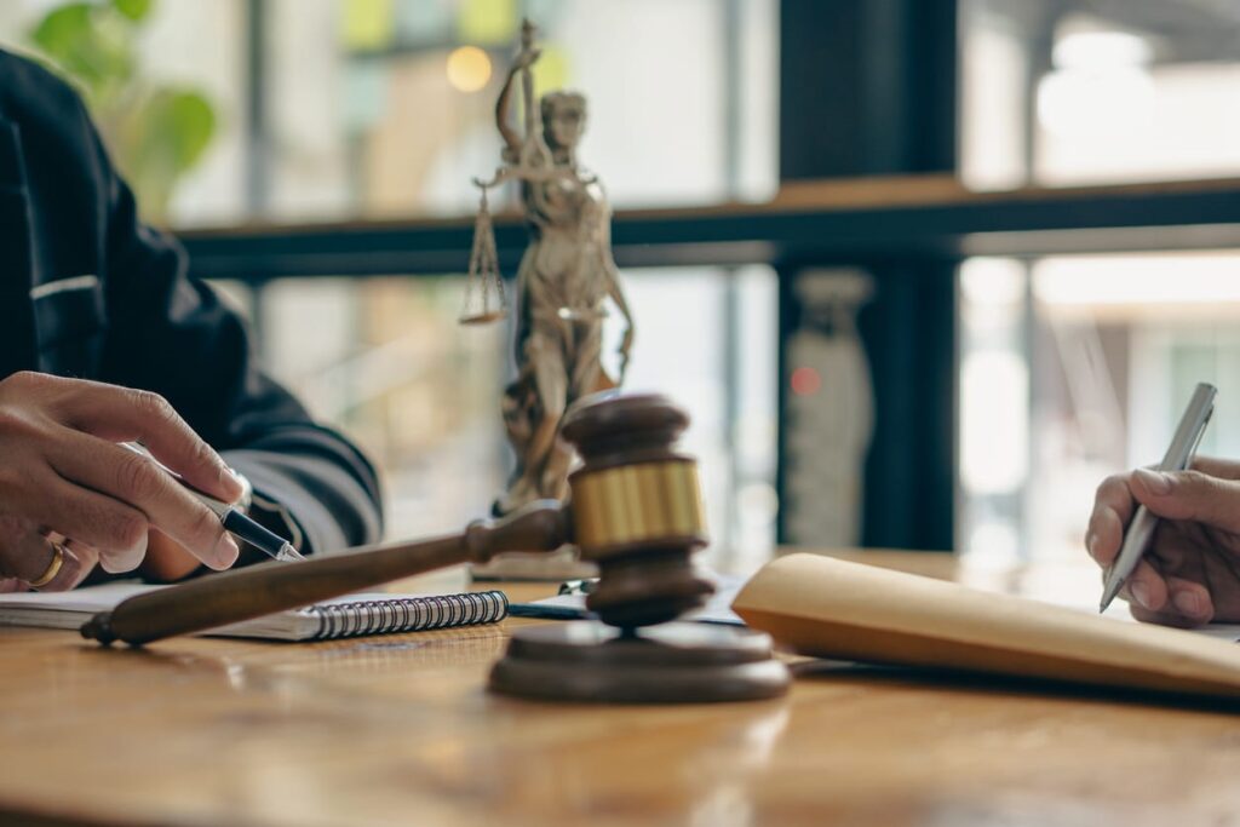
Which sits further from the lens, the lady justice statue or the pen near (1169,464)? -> The lady justice statue
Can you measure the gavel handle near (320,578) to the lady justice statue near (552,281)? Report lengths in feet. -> 1.5 feet
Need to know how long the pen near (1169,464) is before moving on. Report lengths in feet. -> 0.4 feet
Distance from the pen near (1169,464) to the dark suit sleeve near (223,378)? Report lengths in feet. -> 2.2 feet
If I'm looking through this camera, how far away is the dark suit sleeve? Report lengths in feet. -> 5.0 feet
